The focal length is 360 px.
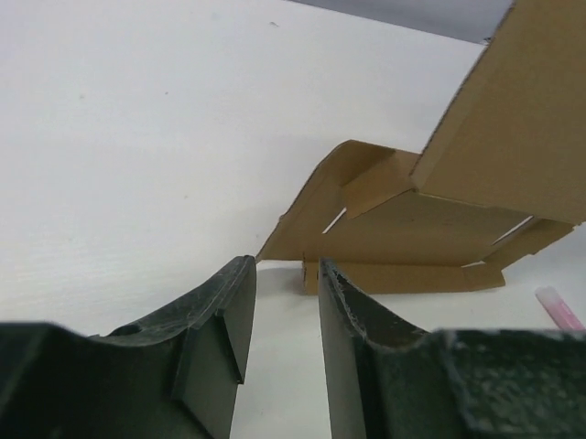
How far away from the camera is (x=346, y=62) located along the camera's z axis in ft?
1.680

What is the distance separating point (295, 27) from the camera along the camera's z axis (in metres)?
0.509

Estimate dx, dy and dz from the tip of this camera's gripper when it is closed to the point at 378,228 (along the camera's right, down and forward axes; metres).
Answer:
(0.065, -0.012, 0.118)

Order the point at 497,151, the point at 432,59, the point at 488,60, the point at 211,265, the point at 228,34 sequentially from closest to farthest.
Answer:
the point at 488,60 < the point at 497,151 < the point at 211,265 < the point at 228,34 < the point at 432,59

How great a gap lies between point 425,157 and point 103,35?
1.202ft

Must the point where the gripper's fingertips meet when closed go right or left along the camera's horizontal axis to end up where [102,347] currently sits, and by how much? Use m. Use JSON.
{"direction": "left", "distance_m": 0.017}

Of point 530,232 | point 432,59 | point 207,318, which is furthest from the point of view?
point 432,59

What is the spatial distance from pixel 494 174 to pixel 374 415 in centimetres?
17.2

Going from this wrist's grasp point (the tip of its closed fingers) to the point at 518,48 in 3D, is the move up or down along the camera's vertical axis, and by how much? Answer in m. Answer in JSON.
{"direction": "up", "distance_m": 0.083}

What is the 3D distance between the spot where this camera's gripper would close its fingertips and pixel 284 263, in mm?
159

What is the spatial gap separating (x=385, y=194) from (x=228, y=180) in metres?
0.173

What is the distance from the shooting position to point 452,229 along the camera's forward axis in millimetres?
293

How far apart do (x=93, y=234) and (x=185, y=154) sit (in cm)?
10.9

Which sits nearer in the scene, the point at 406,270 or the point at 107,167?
the point at 107,167

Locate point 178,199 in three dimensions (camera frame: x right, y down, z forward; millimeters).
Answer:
(-100, -20, 302)

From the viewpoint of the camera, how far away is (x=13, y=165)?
266mm

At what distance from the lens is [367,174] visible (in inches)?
8.25

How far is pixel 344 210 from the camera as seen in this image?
23.9cm

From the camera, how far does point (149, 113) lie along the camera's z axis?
33.7 centimetres

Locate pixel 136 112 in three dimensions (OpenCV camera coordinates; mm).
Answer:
(-149, -103, 332)

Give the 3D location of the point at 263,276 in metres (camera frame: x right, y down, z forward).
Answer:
(-0.028, 0.044, 0.294)

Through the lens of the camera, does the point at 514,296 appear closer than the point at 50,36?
No

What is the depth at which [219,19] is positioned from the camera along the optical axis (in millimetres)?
452

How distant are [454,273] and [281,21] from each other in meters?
0.408

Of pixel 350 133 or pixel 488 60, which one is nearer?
pixel 488 60

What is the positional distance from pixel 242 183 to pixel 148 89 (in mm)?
136

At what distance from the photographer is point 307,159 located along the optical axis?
0.382 m
